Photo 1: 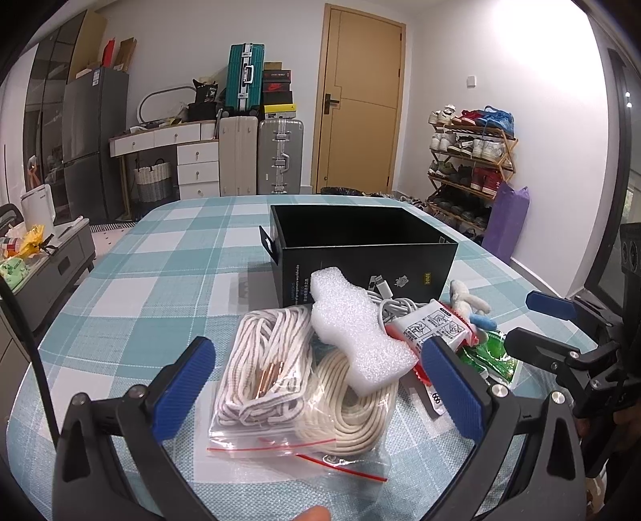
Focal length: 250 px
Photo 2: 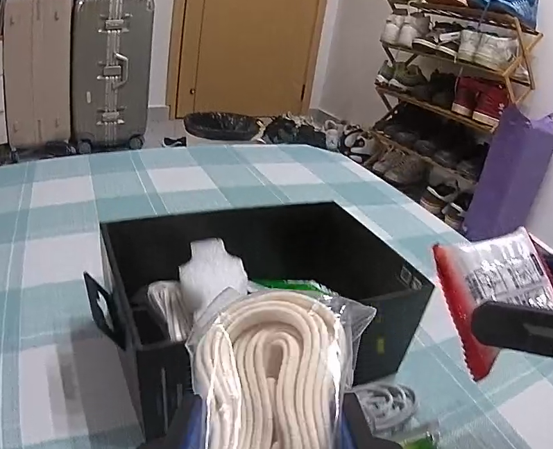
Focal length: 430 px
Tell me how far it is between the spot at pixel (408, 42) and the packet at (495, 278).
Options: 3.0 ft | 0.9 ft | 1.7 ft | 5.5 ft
5.5 ft
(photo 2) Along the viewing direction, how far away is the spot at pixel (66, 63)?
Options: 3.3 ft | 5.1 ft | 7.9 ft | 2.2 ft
5.1 ft
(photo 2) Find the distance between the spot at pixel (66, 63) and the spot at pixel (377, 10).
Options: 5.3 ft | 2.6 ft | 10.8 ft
5.3 ft
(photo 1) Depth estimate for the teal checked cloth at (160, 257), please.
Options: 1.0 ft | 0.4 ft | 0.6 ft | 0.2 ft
1.0 ft
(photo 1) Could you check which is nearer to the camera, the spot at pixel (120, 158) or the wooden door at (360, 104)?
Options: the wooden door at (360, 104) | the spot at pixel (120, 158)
the spot at pixel (120, 158)
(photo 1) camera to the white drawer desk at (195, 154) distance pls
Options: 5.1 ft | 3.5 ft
5.1 ft
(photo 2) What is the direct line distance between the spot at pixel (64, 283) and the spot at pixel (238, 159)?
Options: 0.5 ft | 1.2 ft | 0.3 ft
1.2 ft
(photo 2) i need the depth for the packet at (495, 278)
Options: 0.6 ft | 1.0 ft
0.6 ft
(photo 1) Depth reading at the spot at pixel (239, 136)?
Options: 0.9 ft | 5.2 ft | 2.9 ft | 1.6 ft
5.2 ft
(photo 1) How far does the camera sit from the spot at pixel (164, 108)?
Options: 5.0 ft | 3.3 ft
5.0 ft
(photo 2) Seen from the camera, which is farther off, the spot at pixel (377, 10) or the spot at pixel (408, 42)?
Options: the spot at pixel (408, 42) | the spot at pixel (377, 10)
the spot at pixel (377, 10)
